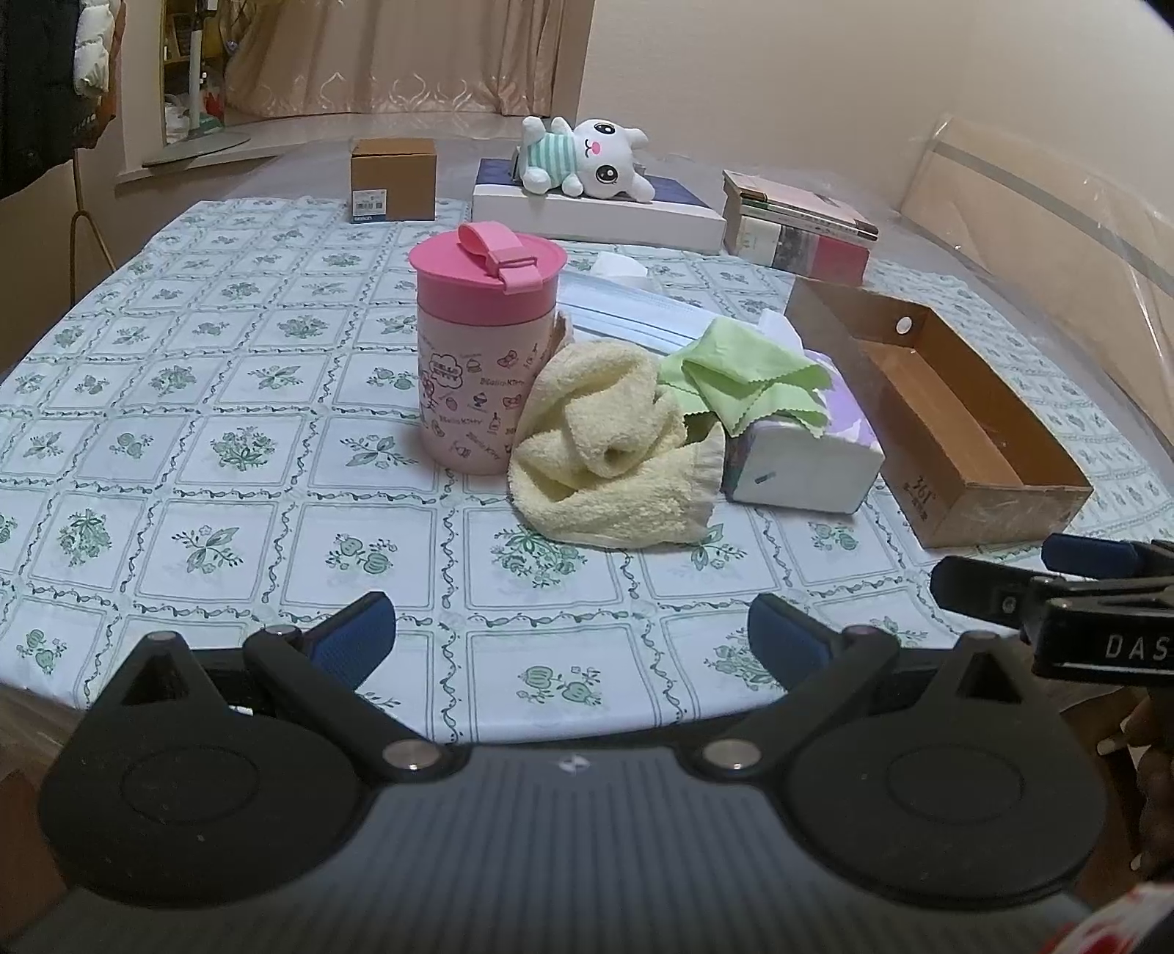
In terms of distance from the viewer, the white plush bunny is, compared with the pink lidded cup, farther.
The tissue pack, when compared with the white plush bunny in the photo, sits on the right.
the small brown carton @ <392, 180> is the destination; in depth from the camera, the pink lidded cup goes farther
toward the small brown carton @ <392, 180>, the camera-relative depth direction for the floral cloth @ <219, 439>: farther
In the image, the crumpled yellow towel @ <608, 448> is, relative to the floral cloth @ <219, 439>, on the right.
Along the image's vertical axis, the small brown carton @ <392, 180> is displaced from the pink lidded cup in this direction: up.
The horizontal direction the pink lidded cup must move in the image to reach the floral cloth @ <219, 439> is left.
